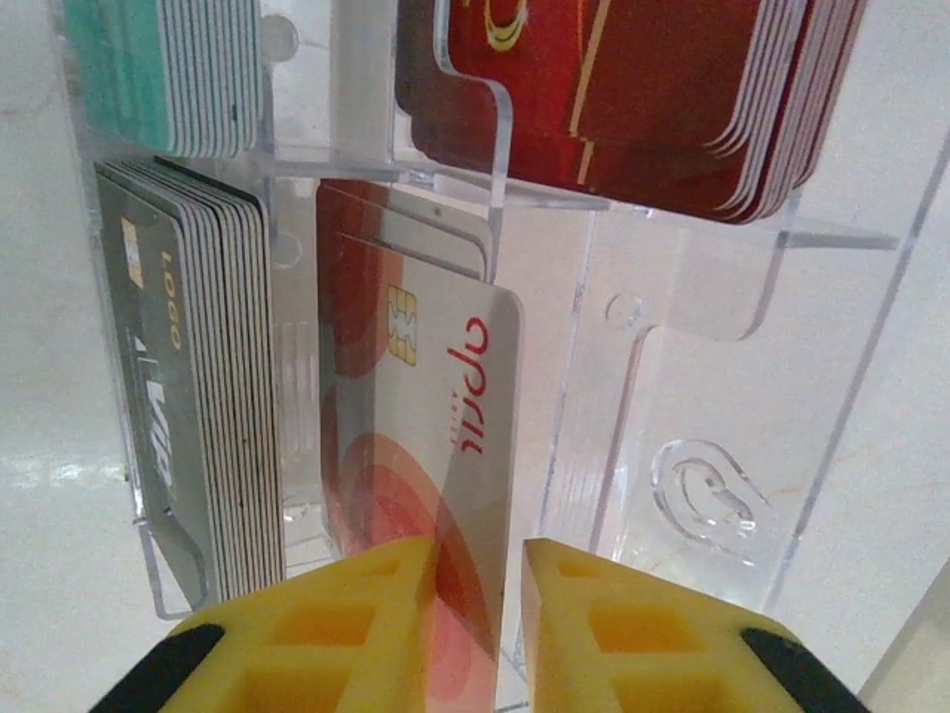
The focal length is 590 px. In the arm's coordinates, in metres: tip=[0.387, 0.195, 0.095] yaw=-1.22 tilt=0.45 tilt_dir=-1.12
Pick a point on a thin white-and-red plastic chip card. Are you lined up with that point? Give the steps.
Thin white-and-red plastic chip card: at (431, 431)
Spot straight below the gripper: (480, 565)
Gap right in the image ≈ -0.006 m
Gap up in the image ≈ 0.024 m
Image right, in the arm's axes = (cos(yaw), sin(yaw)) = (cos(-1.22), sin(-1.22)) = (0.344, -0.939)
Image up, in the arm's axes = (-sin(yaw), cos(yaw)) = (0.939, 0.344)
Move = gap right * image right + gap up * image up = -0.006 * (0.344, -0.939) + 0.024 * (0.939, 0.344) = (0.020, 0.014) m
New position = tip + move = (0.387, 0.195) + (0.020, 0.014) = (0.407, 0.209) m
Distance to move = sqrt(0.020^2 + 0.014^2) = 0.024 m
Lined up (within 0.02 m)? 0.024 >= 0.02, so no
